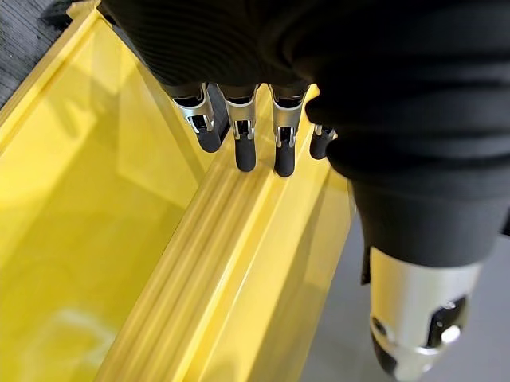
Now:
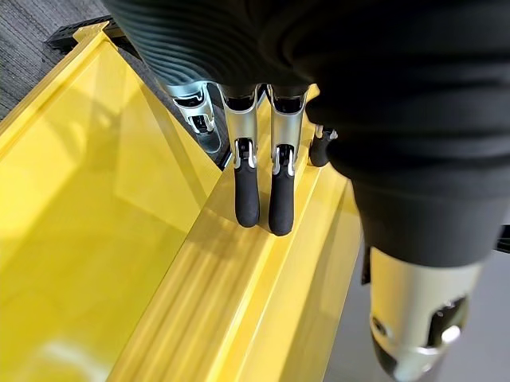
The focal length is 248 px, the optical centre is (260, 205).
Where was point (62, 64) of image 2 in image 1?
[59, 43]
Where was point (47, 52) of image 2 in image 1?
[42, 29]
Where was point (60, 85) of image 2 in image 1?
[59, 66]
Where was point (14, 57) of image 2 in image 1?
[10, 35]
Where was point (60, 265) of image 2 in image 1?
[71, 239]
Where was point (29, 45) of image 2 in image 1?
[23, 22]
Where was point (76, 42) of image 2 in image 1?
[70, 19]
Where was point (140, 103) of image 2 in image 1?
[137, 83]
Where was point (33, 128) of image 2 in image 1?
[36, 110]
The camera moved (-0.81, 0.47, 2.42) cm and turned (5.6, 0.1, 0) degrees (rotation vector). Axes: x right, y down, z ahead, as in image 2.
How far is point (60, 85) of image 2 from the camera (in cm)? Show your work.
Same point in image 1: (59, 66)
Lens distortion: small
Without the rotation = (59, 66) rotated by (-5.6, -0.1, 0) degrees = (68, 96)
Disparity in y = 96 - 85 = 11 px
Pixels from centre = 96 - 205 = -109 px
Depth = (focal length * move down - pixels from centre * move ahead) / disparity = (248 * 0.47 - (-109) * 2.42) / 11 = (116.56 - (-263.78)) / 11 = 380.34 / 11 = 34.6 cm
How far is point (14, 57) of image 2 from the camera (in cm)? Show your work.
Same point in image 1: (10, 35)
Lens distortion: too large to triangulate
Depth by eye ~ 47.0 cm
